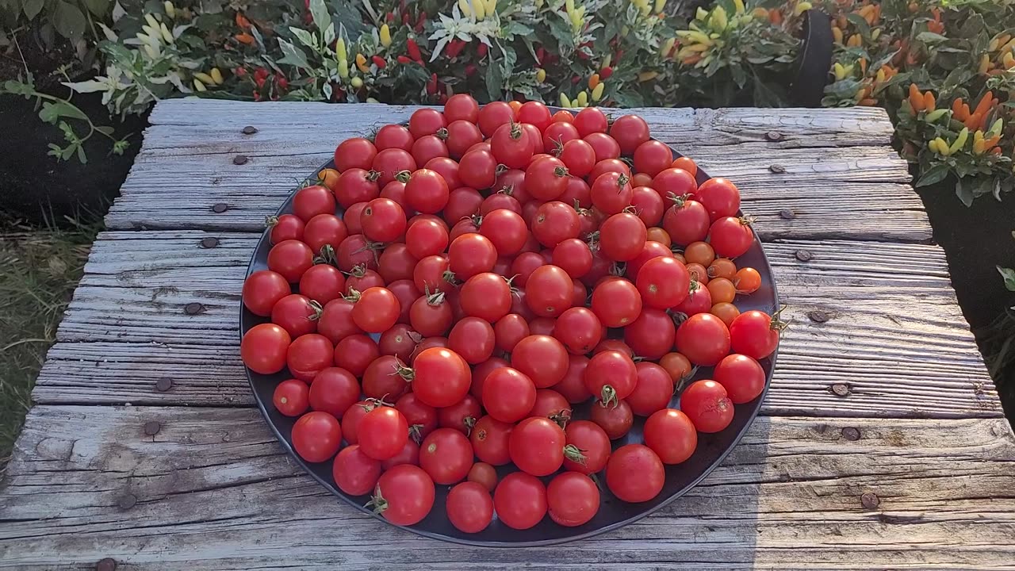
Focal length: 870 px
Prompt: Which one is deeper in the image, the black round plate or point (x=406, y=186)?
Response: point (x=406, y=186)

Prompt: I need to know: is the pile of cherry tomatoes over 200 mm from the camera? Yes or no?
Response: Yes.

Prompt: Which of these is closer to the viewer: the cherry tomato near (x=403, y=495) or point (x=98, y=296)?
Response: cherry tomato near (x=403, y=495)

Prompt: Tell me the distance from the viewpoint to point (x=115, y=461). Use mm. Number only.
Response: 551

Prompt: How far is point (x=104, y=274) from me, looking through this camera in mm? Number only.
Response: 649

Prompt: Give an estimate of the distance between point (x=115, y=461) and point (x=406, y=186). Use mm. Number only.
Response: 254

